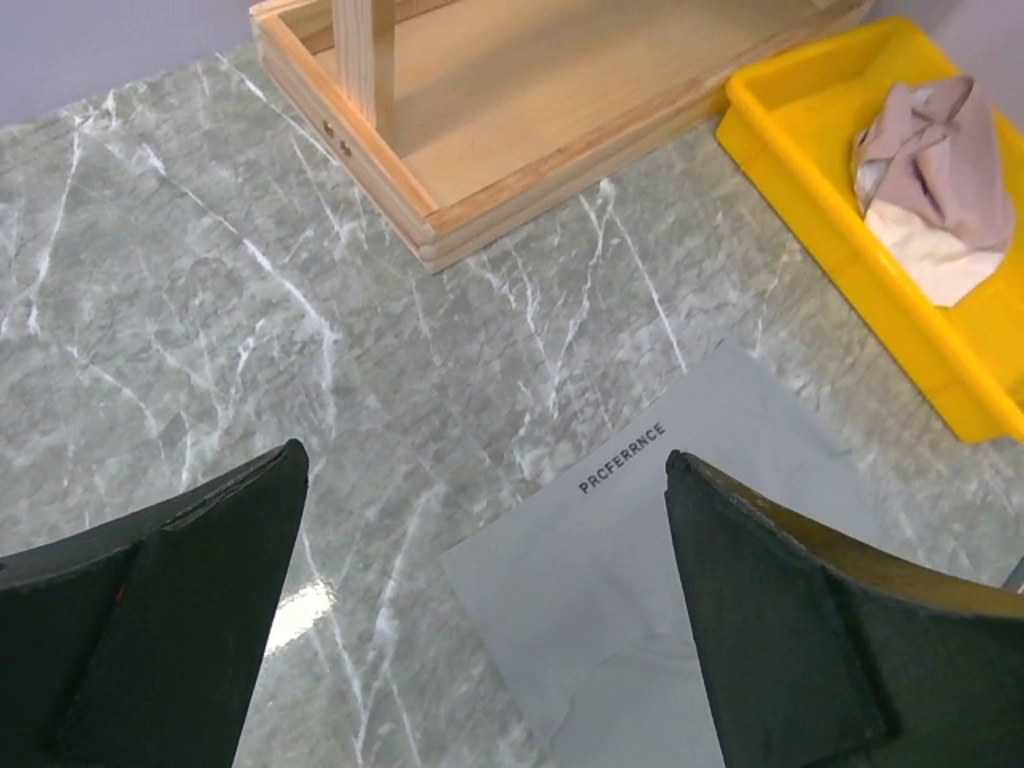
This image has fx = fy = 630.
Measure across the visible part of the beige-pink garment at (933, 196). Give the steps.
Physical span ≈ 21.0 cm
Endpoints: (908, 86), (958, 300)
Span in the image = √((958 − 908)² + (300 − 86)²) = 220 px
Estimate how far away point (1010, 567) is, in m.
0.468
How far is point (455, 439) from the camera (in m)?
0.422
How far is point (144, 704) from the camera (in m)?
0.085
